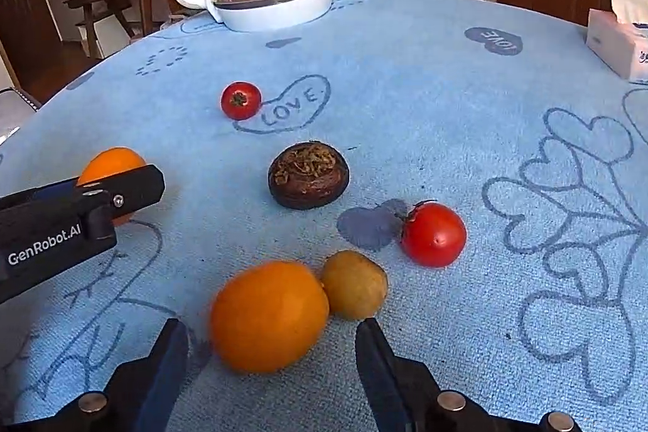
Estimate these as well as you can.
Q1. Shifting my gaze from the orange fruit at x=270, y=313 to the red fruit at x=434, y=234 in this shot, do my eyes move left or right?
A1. Right.

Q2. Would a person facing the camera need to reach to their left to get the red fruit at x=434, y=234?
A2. Yes.

